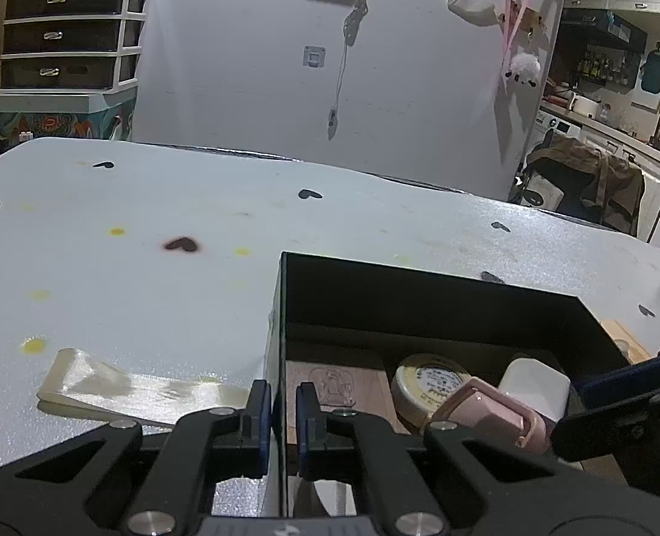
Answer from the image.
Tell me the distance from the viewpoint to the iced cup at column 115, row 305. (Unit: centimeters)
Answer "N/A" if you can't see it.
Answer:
N/A
Point to a black open box, then give the depth in centimeters. Answer "N/A" if you can't see it.
Answer:
column 408, row 293, 25.5 cm
I'd like the distance from the camera to point column 310, row 41. (Unit: centimeters)
Answer:
109.5 cm.
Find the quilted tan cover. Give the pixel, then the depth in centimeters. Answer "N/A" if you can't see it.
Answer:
N/A
Locate the white table with one point. Answer "N/A" if you can't see it.
Answer:
column 104, row 268
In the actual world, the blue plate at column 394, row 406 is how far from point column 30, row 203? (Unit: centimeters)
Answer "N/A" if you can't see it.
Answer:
N/A
Point to a cream ribbon, then give the depth in centimeters. Answer "N/A" if you can't see it.
Answer:
column 141, row 387, 21.6 cm
